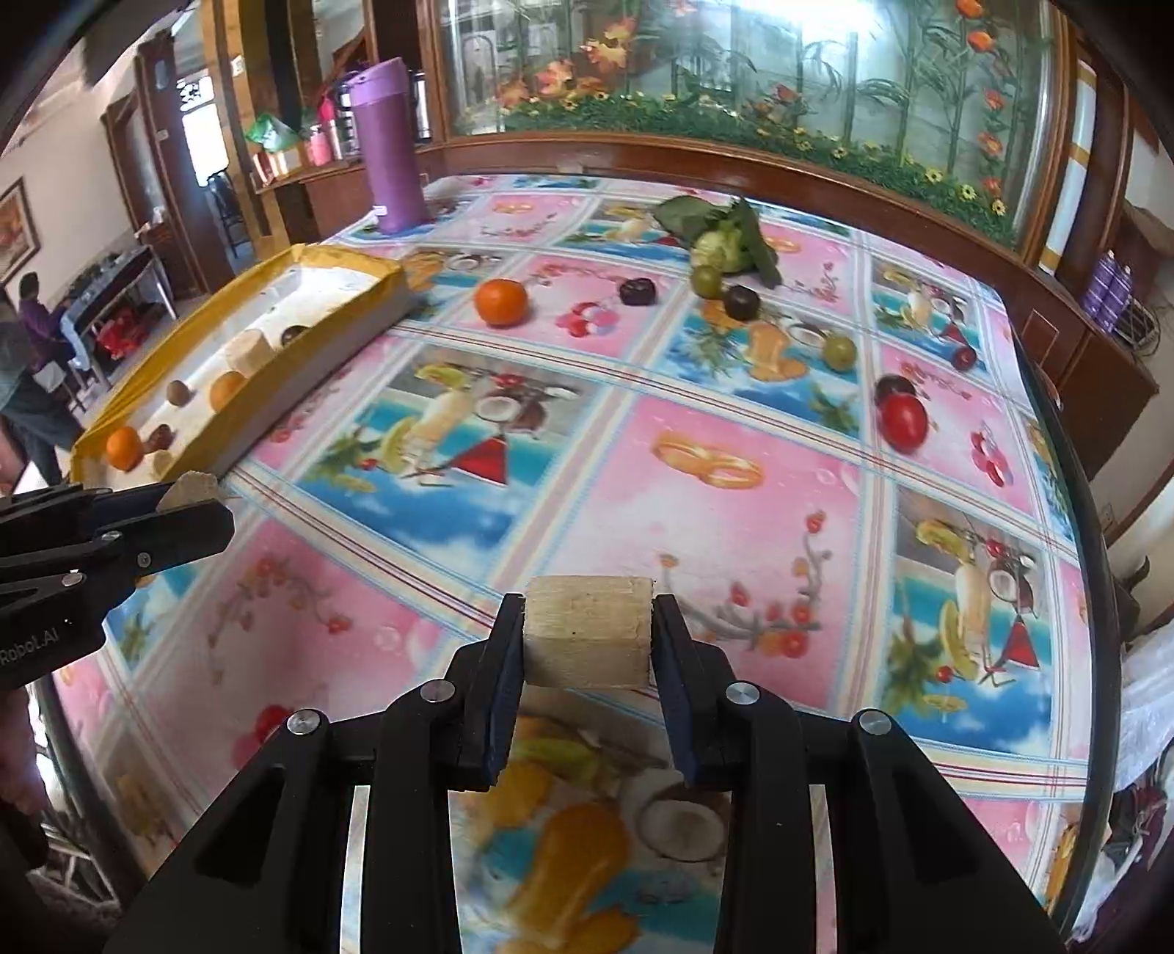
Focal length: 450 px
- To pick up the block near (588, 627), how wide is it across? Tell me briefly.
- 0.030 m
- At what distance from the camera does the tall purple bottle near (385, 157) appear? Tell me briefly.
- 0.362 m from the camera.
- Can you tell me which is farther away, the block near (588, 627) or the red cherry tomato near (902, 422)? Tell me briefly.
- The red cherry tomato is the farther one.
